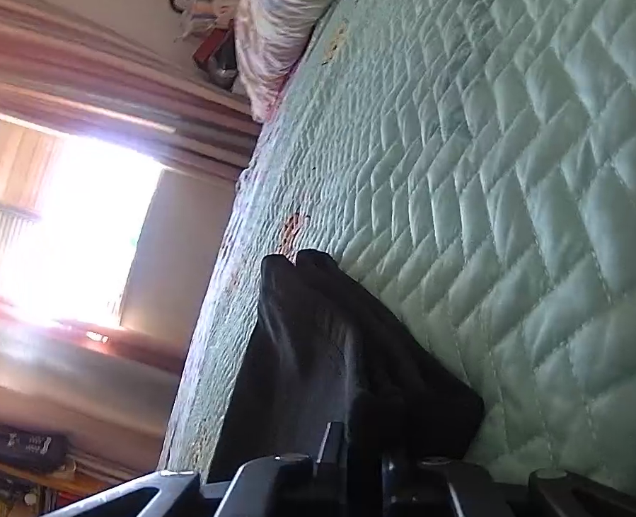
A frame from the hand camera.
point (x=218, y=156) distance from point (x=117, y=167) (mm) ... 566
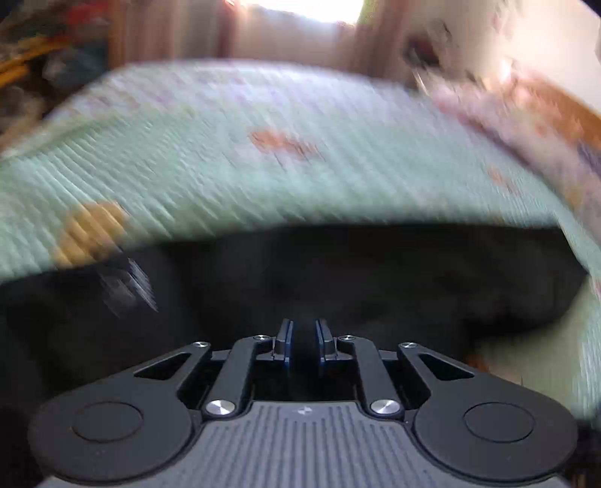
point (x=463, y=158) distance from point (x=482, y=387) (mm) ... 692
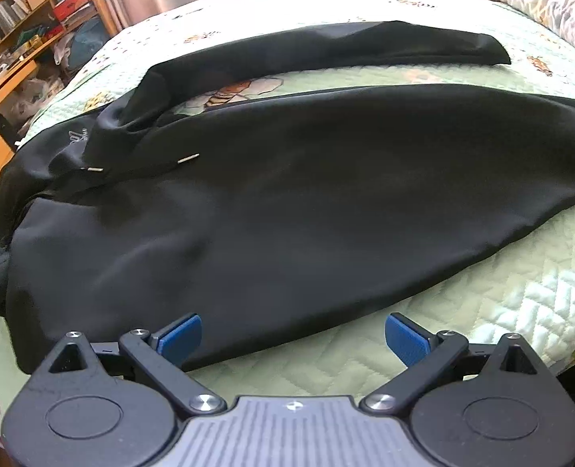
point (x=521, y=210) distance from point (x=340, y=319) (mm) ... 175
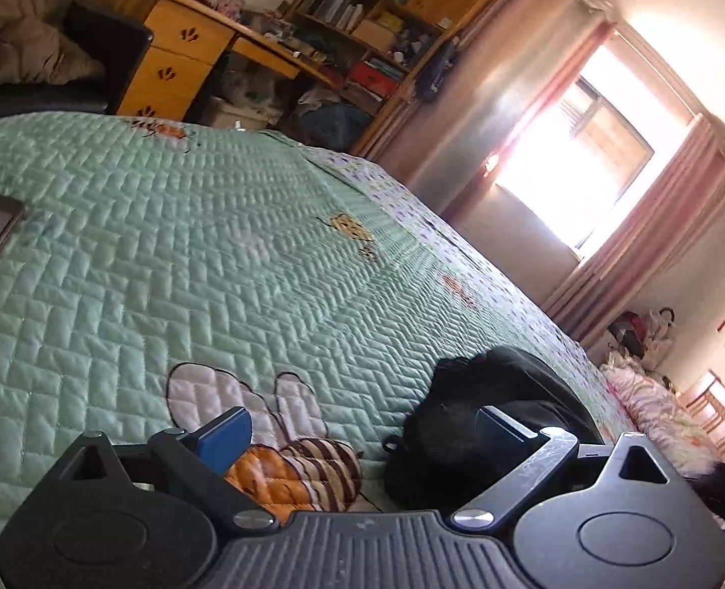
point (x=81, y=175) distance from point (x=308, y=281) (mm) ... 259
